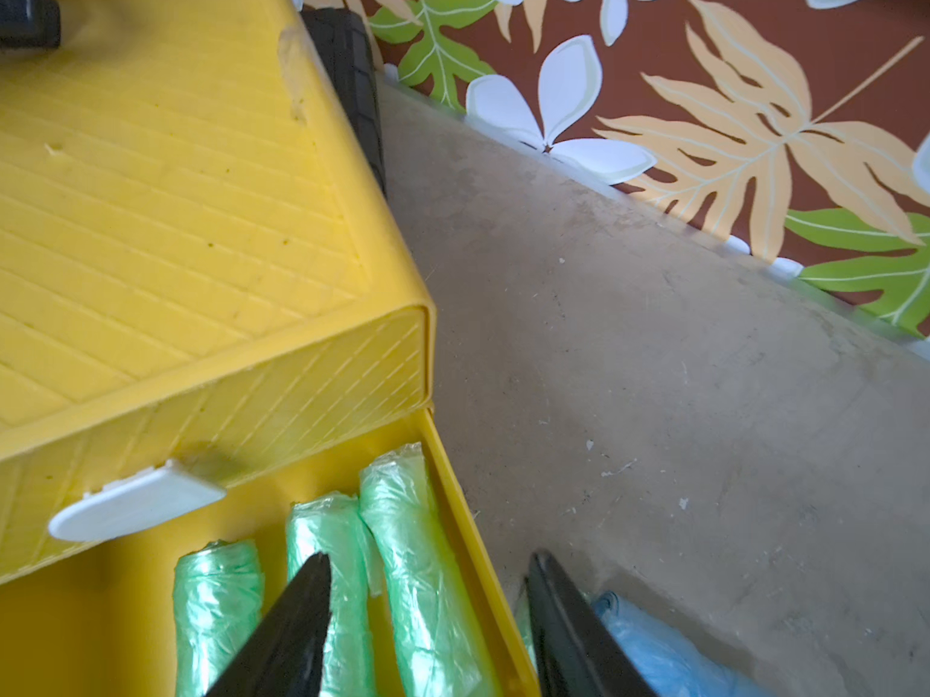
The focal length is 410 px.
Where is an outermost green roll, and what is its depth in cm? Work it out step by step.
Pixel: (418, 548)
Opposite edges: (387, 592), (461, 573)
Size in pixels = √((461 − 387)² + (592 − 573)²) = 76 px
Physical size ≈ 3.3 cm
Depth = focal length × physical size ÷ size in pixels = 410 × 3.3 ÷ 76 = 17.8 cm
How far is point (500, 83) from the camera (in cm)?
45.6
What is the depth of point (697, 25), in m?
0.317
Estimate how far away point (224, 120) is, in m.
0.137
